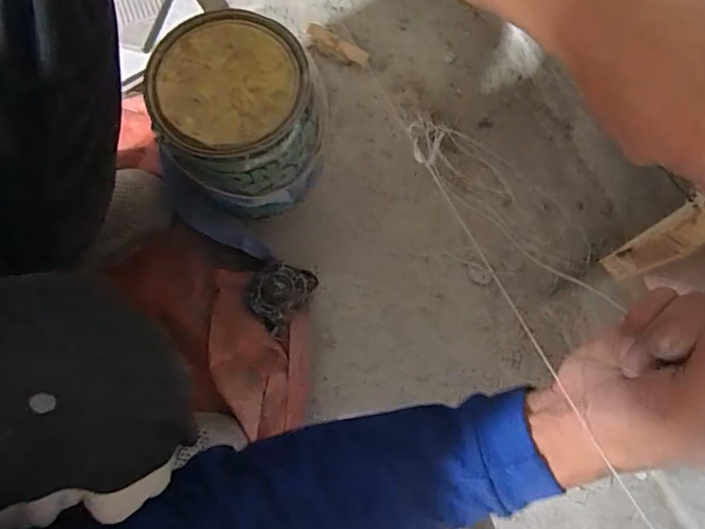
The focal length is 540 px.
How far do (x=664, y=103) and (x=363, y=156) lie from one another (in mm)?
522

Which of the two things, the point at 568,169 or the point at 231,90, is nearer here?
the point at 231,90

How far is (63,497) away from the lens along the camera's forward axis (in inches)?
10.21

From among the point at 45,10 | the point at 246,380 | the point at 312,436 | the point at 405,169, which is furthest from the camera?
the point at 405,169

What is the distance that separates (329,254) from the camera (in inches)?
27.40

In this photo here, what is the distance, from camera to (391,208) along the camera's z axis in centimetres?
71.0

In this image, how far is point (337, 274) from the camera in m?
0.690

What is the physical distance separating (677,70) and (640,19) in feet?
0.089

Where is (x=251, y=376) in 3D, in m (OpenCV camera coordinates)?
(-0.119, 0.132, 0.642)

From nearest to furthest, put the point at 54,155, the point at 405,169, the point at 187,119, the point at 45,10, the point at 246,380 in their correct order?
the point at 45,10 → the point at 54,155 → the point at 187,119 → the point at 246,380 → the point at 405,169

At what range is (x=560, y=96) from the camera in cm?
70.8

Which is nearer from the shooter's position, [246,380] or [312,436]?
[312,436]

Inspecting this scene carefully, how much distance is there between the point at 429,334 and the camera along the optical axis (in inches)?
26.82

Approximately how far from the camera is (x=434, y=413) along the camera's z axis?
0.322 meters

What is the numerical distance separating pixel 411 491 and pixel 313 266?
427 mm

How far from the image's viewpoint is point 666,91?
22.1cm

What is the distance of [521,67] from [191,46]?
1.494 ft

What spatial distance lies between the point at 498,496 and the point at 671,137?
0.190m

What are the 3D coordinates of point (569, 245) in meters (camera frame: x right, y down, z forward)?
(0.281, -0.024, 0.684)

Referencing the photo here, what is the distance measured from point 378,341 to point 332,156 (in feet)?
0.834

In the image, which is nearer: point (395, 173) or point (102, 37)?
point (102, 37)

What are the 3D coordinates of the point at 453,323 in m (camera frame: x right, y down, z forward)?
(0.129, 0.076, 0.686)

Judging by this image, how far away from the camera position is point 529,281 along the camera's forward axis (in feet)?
2.277
